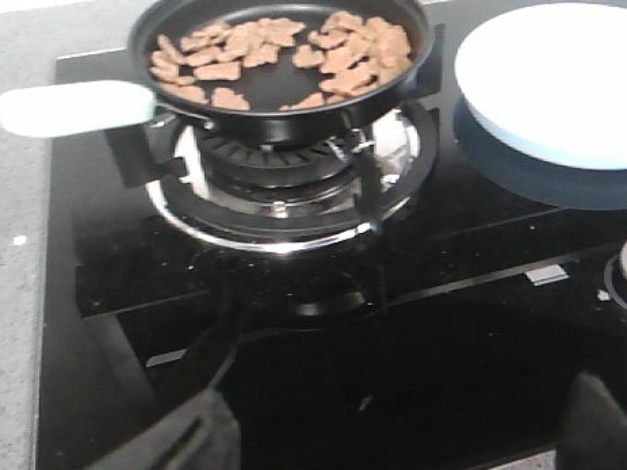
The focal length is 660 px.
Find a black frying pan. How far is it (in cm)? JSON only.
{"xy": [270, 87], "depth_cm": 37.0}
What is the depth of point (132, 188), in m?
0.412
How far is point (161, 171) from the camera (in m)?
0.389
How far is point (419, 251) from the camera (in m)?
0.377
